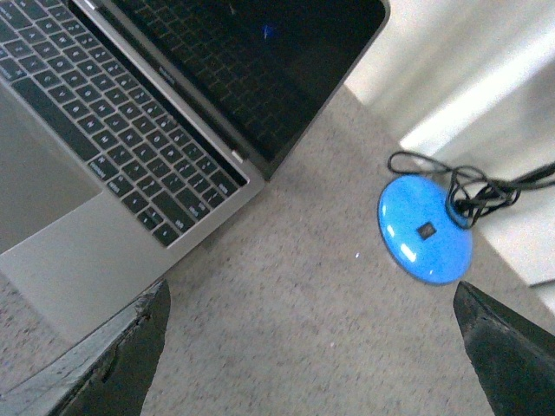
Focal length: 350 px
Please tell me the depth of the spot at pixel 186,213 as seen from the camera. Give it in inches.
I'd say 12.0 inches.
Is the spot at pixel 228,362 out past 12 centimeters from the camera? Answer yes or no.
yes
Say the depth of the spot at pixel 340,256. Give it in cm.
I'd estimate 36.3 centimeters.
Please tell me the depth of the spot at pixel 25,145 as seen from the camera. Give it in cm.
I'd say 27.5 centimeters.
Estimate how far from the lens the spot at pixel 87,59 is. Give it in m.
Depth: 0.328 meters.
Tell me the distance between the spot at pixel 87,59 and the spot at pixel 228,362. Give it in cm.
The distance is about 30.9 centimeters.
